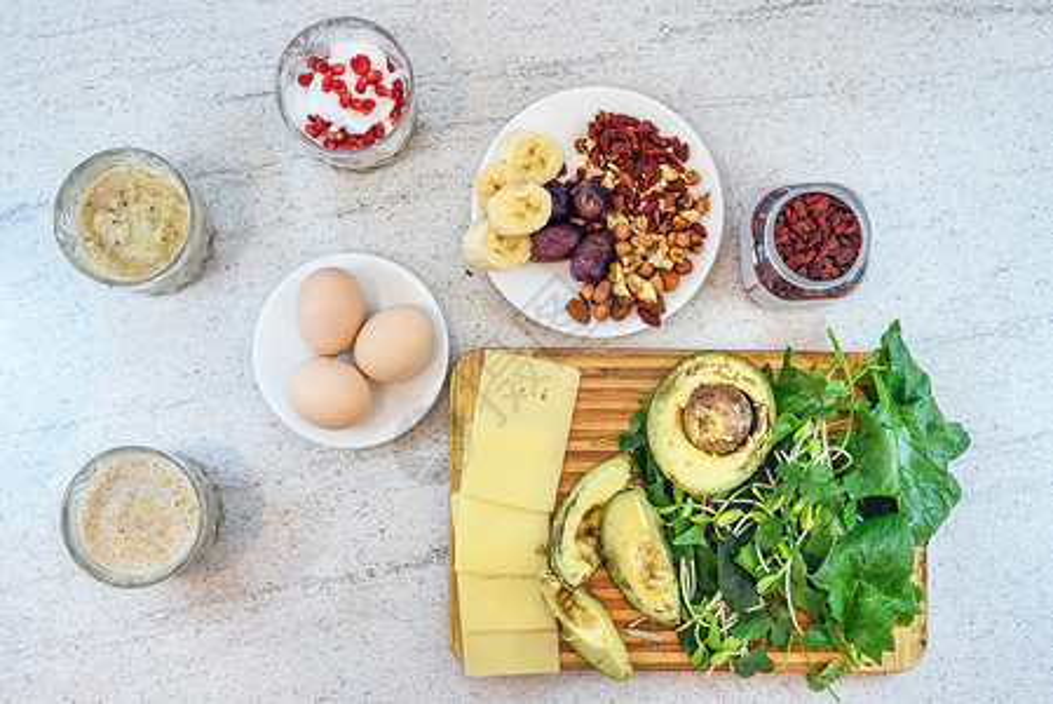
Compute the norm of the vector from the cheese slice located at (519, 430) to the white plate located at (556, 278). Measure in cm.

Somewhere around 10.2 centimeters.

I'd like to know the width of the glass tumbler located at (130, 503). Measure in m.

Approximately 0.088 meters.

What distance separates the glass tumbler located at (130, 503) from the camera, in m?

About 0.838 meters.

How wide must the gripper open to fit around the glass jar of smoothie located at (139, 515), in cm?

That'd be about 8.8 centimeters.

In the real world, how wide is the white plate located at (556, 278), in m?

It's about 0.163 meters across.

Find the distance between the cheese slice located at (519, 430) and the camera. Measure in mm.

836 millimeters or so.

